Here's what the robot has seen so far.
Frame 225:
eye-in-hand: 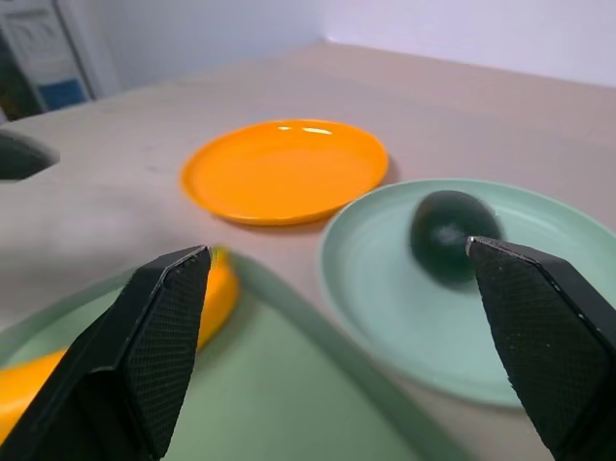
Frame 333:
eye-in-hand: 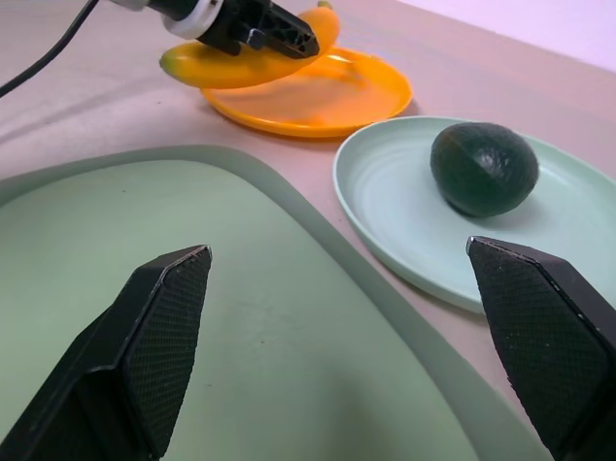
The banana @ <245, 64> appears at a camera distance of 30.0 cm.
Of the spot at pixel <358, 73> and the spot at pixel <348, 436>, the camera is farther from the spot at pixel <358, 73>.
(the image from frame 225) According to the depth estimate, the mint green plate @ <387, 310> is 22.8 cm from the camera.
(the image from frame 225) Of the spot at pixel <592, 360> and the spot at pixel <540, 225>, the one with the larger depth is the spot at pixel <540, 225>.
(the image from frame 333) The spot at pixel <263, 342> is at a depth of 17.5 cm.
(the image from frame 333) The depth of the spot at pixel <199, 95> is 36.8 cm.
